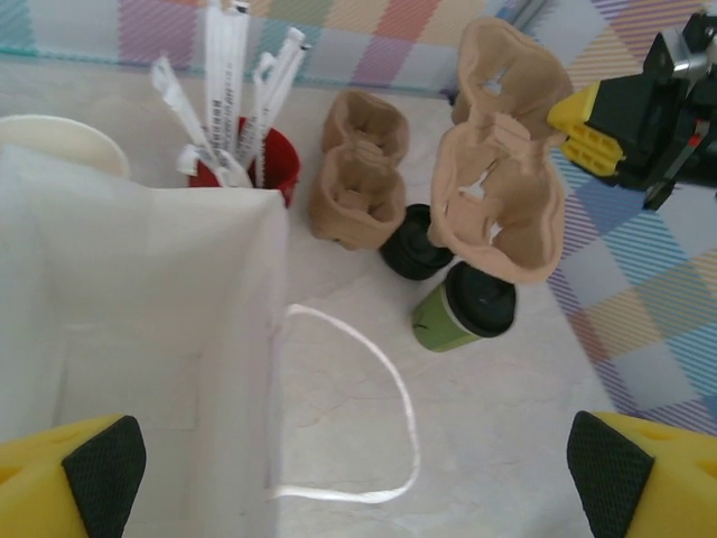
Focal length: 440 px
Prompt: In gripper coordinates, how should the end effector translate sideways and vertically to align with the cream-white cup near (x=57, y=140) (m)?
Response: Move 0.199 metres left and 0.022 metres up.

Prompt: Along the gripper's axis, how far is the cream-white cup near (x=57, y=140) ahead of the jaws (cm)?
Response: Approx. 23.5 centimetres.

